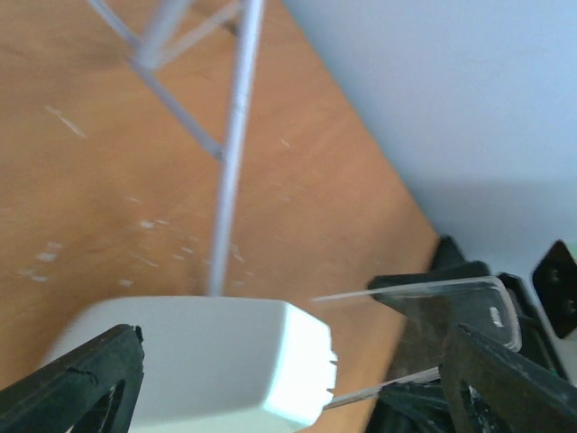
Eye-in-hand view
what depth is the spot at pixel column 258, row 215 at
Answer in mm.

~414 mm

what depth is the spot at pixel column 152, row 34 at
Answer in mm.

~288 mm

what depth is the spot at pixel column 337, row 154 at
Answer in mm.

~578 mm

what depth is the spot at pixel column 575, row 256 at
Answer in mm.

~177 mm

